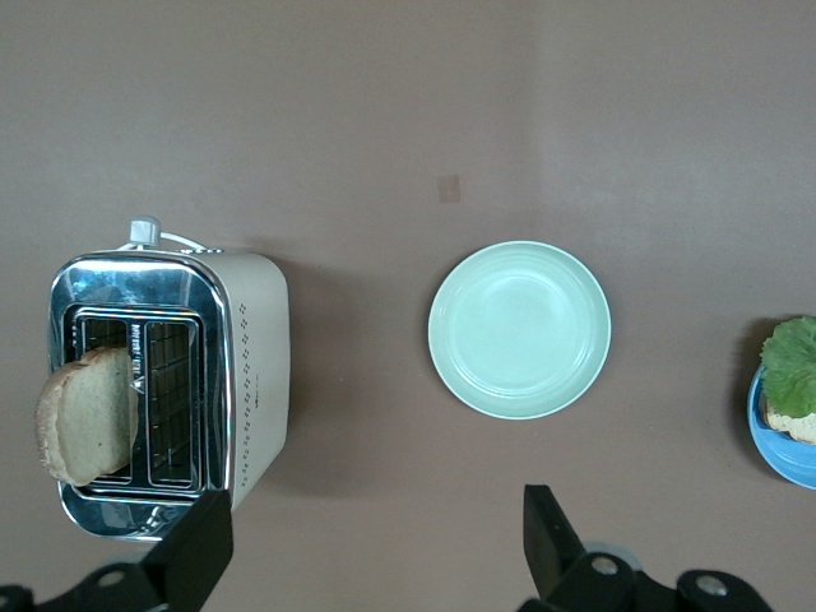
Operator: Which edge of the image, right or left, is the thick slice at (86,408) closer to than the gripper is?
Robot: left
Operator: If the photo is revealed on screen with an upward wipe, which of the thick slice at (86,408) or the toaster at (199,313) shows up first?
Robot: the thick slice
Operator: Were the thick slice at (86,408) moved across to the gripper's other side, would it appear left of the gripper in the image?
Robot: no
